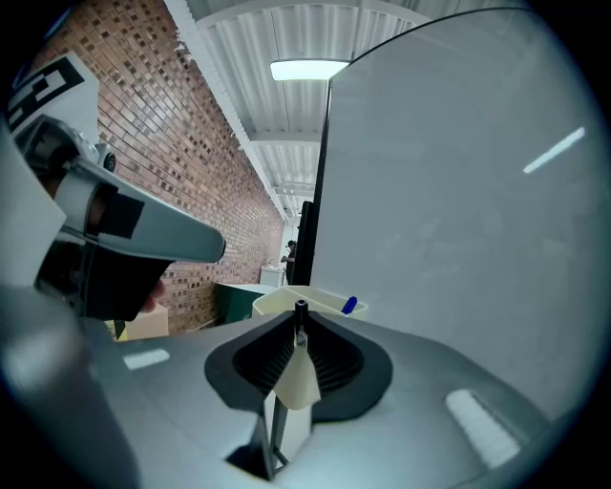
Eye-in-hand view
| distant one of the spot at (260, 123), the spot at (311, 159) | spot at (311, 159) |
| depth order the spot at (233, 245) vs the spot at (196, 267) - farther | spot at (233, 245) |
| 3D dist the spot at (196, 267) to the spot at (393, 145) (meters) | 1.73 |
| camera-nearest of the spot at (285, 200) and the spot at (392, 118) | spot at (392, 118) |
